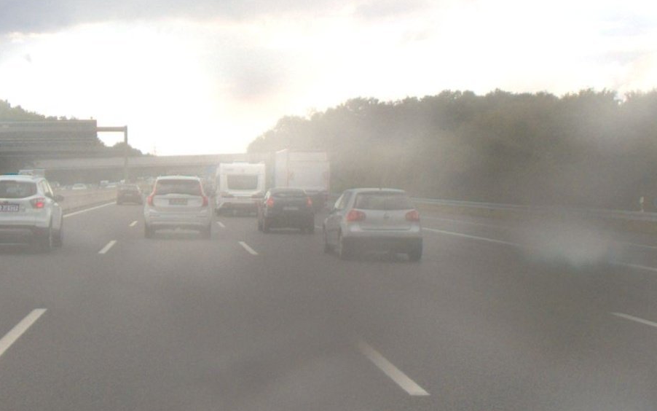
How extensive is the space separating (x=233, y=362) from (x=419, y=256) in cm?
1411

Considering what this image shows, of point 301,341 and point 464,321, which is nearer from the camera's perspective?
point 301,341

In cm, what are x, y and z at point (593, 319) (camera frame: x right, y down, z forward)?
(313, 129, 1447)

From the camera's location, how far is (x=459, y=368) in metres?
10.3

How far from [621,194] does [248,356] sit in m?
66.6

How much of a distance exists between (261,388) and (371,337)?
329 centimetres

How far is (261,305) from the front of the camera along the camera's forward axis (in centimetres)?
1543

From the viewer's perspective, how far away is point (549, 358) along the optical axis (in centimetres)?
1094

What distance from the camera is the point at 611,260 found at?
86.2 ft

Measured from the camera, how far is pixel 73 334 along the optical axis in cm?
1180

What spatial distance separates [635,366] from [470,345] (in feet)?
5.52

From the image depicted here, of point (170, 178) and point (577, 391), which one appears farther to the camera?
point (170, 178)

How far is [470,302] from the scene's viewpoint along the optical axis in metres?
16.0

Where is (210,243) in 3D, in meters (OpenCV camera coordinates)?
(-3.20, 0.99, 31.68)

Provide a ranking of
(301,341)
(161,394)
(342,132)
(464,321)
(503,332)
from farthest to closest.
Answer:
1. (342,132)
2. (464,321)
3. (503,332)
4. (301,341)
5. (161,394)

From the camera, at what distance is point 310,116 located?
220 ft

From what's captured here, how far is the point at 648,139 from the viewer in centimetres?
6899

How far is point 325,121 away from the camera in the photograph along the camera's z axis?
220 feet

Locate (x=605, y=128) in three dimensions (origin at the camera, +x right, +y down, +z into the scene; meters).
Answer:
(16.54, -4.44, 72.95)

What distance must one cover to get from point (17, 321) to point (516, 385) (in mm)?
6365

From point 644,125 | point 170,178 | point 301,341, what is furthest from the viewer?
point 644,125

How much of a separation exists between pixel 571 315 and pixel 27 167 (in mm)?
12859

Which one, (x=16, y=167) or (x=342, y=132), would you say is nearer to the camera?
(x=16, y=167)
